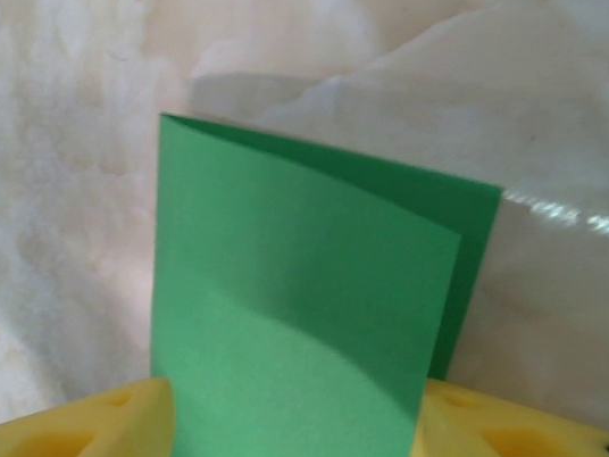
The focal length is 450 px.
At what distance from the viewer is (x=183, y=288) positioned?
0.145m

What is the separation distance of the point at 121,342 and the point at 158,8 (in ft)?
0.412

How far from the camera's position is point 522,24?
3.21 inches

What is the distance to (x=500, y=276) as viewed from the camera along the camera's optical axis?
0.089 meters

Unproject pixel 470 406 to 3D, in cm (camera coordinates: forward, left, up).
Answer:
(7.7, -2.8, -3.0)

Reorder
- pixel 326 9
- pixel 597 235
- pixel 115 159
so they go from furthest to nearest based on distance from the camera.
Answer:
pixel 115 159 → pixel 326 9 → pixel 597 235

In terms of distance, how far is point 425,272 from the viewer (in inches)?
3.66

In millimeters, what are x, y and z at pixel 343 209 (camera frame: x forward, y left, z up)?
(104, -9, 4)

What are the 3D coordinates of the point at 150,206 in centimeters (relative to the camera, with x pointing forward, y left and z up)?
(15.4, 5.4, 0.8)

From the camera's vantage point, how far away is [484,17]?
85mm

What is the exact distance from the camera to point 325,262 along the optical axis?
0.357 feet

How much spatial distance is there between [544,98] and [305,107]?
0.053 m

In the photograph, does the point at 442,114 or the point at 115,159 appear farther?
the point at 115,159

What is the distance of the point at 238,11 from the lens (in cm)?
12.0

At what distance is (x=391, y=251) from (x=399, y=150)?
0.022m

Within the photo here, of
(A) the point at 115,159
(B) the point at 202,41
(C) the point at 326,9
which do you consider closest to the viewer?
(C) the point at 326,9

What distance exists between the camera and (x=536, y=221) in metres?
0.084

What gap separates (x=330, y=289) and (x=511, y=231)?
1.67 inches

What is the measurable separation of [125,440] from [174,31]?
0.117 m

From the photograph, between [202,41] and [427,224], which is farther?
[202,41]

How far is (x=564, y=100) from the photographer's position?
3.13 inches

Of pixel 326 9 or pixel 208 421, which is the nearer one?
pixel 326 9

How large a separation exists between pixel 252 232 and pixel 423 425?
64mm
